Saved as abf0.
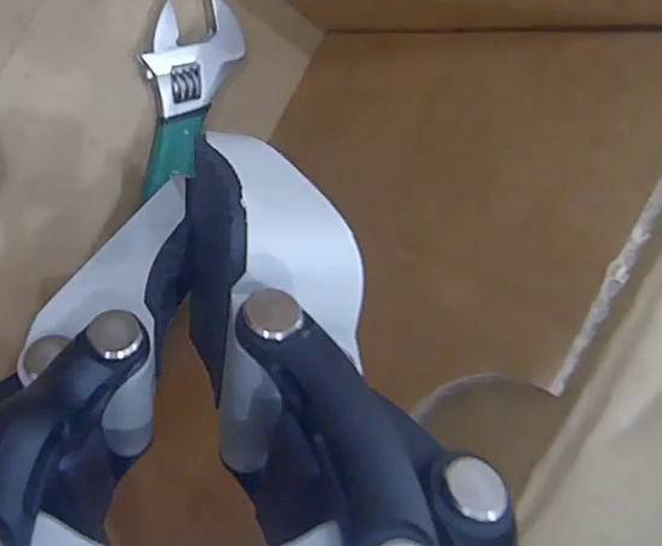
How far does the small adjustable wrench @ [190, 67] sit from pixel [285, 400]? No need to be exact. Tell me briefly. Just about 6 inches.
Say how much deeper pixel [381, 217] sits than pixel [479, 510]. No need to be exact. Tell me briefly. by 4 inches
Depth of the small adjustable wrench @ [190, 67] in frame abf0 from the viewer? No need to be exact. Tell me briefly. Roughly 8 inches.
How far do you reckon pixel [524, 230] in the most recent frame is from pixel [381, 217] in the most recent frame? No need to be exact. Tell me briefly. About 2 inches apart.
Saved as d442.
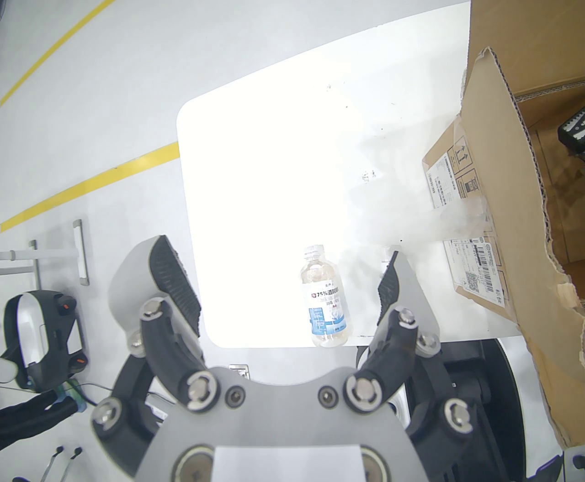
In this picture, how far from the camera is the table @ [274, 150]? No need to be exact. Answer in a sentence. I'd estimate 18 inches.
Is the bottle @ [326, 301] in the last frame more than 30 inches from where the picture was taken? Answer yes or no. no
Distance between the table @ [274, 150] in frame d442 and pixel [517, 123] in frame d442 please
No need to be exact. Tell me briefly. Around 15 inches, point to point.
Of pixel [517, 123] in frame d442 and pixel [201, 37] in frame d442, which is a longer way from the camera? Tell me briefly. Looks like pixel [201, 37] in frame d442.
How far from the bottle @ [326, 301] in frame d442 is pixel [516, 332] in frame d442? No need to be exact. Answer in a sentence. The distance is about 13 inches.
